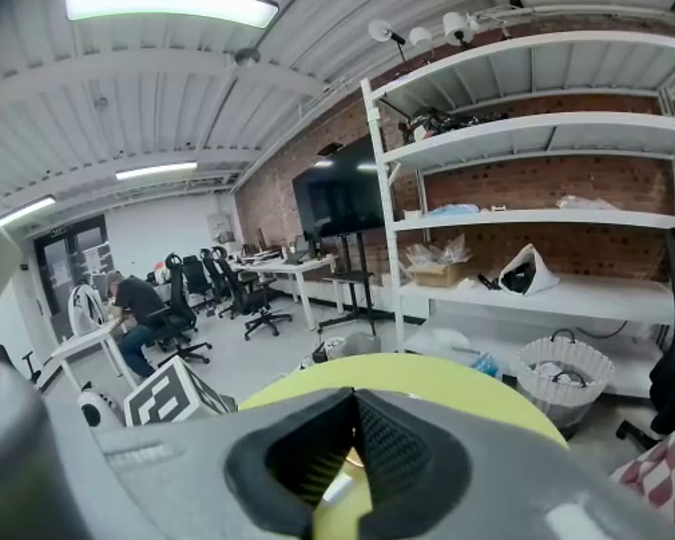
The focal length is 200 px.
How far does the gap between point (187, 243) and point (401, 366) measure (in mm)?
5086

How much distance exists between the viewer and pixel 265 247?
3506 mm

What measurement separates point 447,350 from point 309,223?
69.73 inches

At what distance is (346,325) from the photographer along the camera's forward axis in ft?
7.311

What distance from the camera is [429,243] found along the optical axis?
66.17 inches

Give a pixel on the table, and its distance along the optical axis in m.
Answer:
(453, 386), 0.311 m

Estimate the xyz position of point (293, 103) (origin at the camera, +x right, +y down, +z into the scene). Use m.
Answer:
(-0.625, -2.287, 2.353)

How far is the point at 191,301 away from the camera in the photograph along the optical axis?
13.298ft

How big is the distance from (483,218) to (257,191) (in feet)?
12.927

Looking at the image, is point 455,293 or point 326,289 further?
point 326,289

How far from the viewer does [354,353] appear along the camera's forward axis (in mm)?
1534

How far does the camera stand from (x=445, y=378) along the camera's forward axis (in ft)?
1.106

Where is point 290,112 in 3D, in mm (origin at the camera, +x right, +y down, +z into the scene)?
(-703, -2305, 2562)

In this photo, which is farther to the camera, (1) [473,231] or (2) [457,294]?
(1) [473,231]

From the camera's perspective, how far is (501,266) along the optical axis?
1313 millimetres

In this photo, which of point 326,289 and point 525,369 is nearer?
point 525,369

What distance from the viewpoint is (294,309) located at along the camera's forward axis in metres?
3.013

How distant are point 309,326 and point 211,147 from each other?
3387 mm
